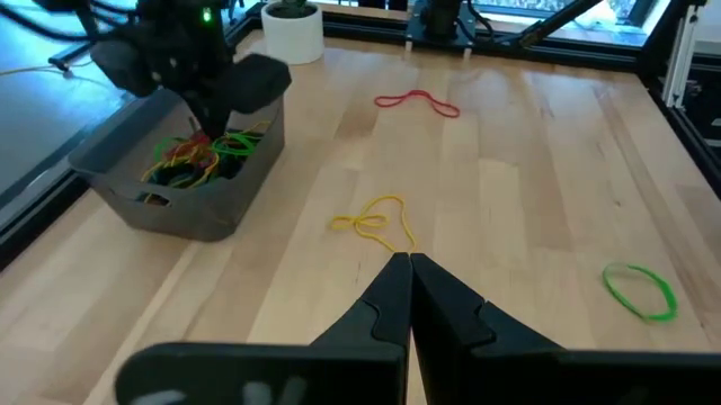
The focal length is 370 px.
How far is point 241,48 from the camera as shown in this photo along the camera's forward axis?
655mm

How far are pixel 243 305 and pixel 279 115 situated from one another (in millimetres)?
214

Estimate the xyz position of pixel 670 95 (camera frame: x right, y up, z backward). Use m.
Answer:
(0.487, 0.177, -0.573)

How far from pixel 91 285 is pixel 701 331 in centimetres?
53.1

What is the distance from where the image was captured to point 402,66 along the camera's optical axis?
62.7 cm

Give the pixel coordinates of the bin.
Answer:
[186, 181]

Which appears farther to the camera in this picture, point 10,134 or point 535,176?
point 10,134

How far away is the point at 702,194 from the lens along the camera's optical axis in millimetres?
432

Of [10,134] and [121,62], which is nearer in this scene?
[121,62]

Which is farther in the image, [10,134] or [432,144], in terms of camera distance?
[10,134]

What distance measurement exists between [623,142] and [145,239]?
60.3 centimetres

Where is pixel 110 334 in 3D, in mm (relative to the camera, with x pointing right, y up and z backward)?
(-203, -103, -289)

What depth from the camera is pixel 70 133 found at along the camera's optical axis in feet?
6.290

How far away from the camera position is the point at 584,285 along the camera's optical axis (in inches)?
13.30

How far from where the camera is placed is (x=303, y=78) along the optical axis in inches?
23.20

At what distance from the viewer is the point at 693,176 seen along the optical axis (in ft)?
1.491

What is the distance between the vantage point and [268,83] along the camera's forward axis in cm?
31.8

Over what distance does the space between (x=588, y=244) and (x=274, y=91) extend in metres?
0.345
